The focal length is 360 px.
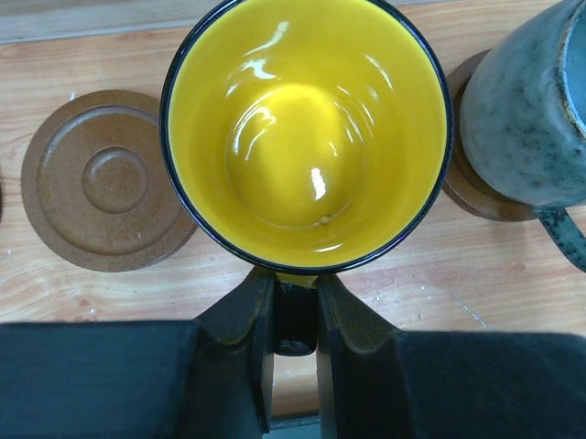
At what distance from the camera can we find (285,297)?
11.7 centimetres

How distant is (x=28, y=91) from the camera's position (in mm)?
223

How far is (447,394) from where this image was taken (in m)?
0.030

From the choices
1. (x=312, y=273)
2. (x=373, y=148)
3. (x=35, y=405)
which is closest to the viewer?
(x=35, y=405)

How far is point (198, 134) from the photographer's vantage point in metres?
0.118

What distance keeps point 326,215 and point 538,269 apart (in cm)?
17.2

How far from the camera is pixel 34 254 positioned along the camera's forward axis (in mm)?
220

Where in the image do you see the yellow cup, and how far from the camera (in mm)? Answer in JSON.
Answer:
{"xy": [307, 137], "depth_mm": 137}

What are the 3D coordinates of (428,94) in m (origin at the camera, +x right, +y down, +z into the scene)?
(0.040, -0.040, 0.111)

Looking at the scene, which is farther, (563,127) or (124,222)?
(124,222)

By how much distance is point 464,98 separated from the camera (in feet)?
0.627

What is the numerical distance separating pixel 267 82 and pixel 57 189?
0.524 feet

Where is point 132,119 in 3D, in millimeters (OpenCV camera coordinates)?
(-100, -63, 214)

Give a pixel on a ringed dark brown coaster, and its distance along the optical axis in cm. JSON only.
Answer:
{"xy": [105, 178], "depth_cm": 21.6}

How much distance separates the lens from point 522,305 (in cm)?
22.7

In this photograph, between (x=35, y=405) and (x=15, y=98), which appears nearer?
(x=35, y=405)

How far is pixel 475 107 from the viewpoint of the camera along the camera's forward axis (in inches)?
6.97

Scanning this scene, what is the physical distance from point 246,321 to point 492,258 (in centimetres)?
19.9

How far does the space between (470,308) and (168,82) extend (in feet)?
0.705
